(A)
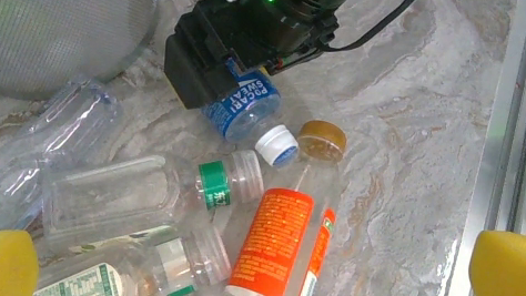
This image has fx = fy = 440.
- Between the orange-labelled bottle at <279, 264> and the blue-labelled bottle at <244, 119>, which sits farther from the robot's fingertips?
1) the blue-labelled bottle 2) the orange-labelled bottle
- 1
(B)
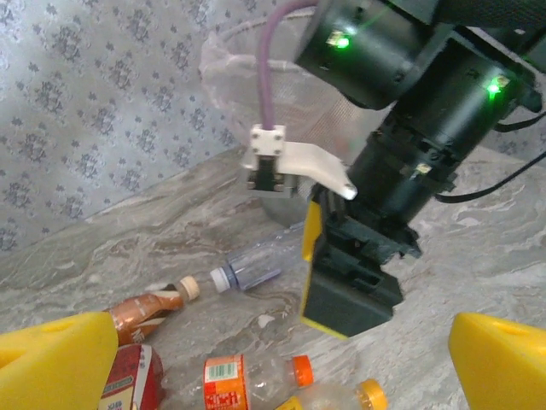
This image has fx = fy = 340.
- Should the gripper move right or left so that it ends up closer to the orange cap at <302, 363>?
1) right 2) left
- 1
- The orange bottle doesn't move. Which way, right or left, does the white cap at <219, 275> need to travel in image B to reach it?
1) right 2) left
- 2
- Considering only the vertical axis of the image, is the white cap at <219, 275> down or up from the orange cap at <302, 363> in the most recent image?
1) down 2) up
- 2
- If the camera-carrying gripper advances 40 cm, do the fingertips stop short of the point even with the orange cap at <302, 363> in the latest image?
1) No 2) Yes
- 1
